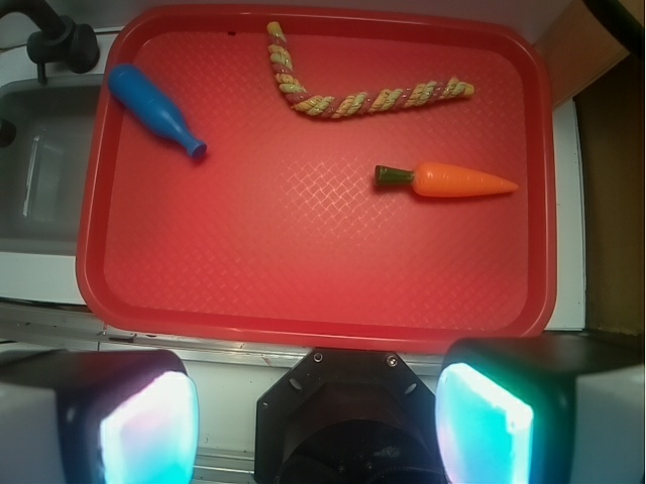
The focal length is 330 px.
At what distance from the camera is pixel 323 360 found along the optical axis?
0.271m

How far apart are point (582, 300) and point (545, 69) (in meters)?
0.228

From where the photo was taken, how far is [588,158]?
302mm

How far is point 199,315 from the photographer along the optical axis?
28.9 centimetres

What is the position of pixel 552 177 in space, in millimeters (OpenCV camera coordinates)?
(223, -63, 289)

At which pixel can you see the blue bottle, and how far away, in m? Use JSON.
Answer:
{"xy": [151, 109], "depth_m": 0.283}

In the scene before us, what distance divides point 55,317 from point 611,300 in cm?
51.7

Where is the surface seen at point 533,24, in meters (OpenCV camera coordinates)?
(0.218, -0.214, 0.292)

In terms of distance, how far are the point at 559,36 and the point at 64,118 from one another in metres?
0.495

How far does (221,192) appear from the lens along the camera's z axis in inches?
11.79

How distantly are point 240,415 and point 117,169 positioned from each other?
25.1 cm

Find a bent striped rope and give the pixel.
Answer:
(354, 101)

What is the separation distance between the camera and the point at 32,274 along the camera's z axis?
0.308 metres

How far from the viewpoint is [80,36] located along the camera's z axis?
0.972ft

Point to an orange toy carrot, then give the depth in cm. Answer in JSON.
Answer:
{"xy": [453, 180], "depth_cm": 28.5}

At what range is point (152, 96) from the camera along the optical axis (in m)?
0.285

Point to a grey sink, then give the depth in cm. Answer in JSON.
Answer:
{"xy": [40, 162], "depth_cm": 32.4}

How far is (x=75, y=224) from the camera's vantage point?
1.042 feet
